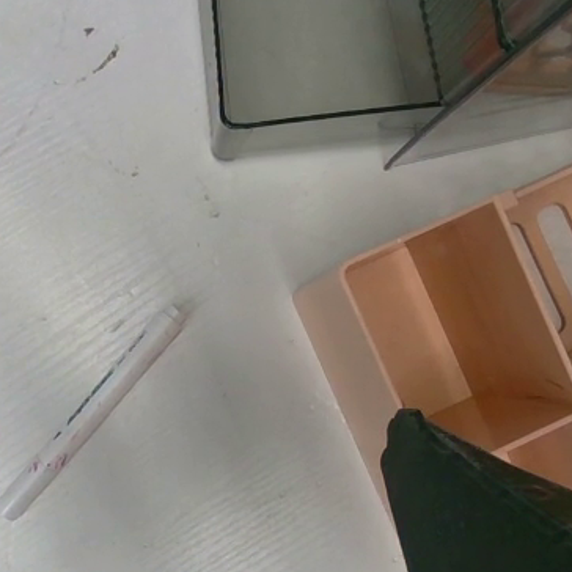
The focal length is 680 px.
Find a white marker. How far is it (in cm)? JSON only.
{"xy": [159, 332], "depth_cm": 31.7}
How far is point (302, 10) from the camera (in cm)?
32.8
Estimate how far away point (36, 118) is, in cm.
32.0
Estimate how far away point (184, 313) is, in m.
0.322
